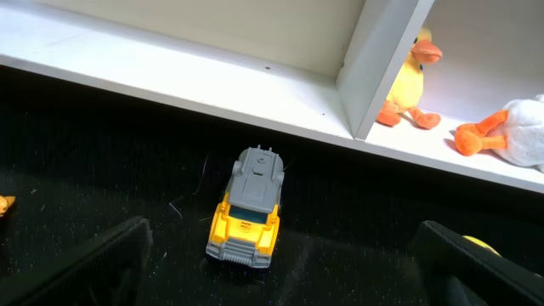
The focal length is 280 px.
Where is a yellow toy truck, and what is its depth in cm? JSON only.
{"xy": [246, 219], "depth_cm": 22.6}
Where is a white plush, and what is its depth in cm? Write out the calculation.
Location: (522, 127)
Edges: (516, 99), (516, 164)
Span in pixels = 164 - 99 = 65 px
Actual span ~ 7.5 cm
Distance from the camera = focal length * actual span / span in pixels = 280 * 7.5 / 65 = 32.3 cm
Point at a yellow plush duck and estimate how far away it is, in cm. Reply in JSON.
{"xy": [426, 53], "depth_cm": 32.7}
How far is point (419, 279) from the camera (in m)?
0.280
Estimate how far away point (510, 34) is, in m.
0.360
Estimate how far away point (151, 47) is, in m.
0.390
